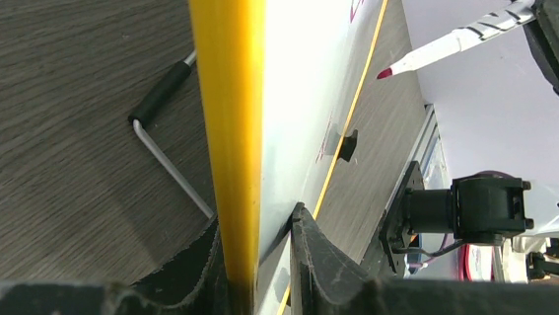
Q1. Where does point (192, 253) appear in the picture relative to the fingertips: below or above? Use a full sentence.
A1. Point (192, 253) appears below the fingertips in the picture.

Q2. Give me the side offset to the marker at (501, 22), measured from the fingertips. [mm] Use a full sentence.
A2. I need to move sideways to line up with the marker at (501, 22), and the move is 100 mm right.

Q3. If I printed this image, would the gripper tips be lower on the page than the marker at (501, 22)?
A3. Yes.

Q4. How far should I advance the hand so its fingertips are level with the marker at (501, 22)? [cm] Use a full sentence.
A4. Along the gripper's pointing direction, the marker at (501, 22) lies ahead of the fingertips by 6.5 cm.

